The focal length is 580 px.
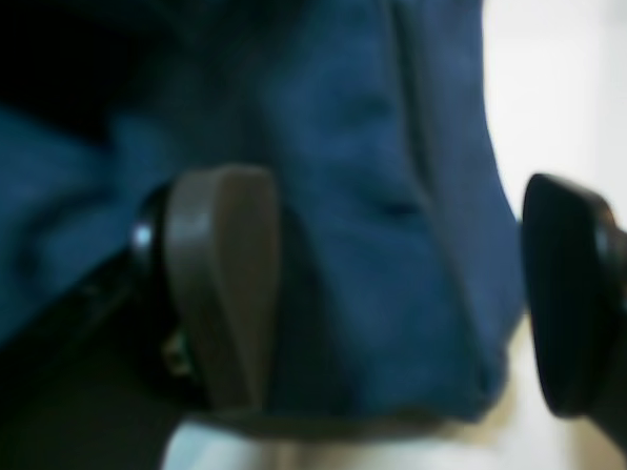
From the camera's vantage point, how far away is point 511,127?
0.15 m

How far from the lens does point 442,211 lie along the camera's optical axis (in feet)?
0.41

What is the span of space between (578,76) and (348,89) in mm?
77

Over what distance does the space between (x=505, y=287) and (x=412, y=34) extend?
63 millimetres

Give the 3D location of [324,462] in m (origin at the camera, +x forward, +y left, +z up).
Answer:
(0.124, -0.003, -0.049)

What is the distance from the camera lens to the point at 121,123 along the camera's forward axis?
12.9 cm

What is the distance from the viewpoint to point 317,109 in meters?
0.13

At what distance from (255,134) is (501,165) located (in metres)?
0.06

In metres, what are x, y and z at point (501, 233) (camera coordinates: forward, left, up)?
(0.129, -0.043, 0.000)

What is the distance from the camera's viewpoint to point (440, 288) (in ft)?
0.39

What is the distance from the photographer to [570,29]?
16.4cm

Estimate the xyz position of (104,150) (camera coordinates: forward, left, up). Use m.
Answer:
(0.130, 0.043, 0.018)

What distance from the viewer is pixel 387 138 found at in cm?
12.5

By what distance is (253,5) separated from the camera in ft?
0.45

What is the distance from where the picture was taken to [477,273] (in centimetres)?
12.4
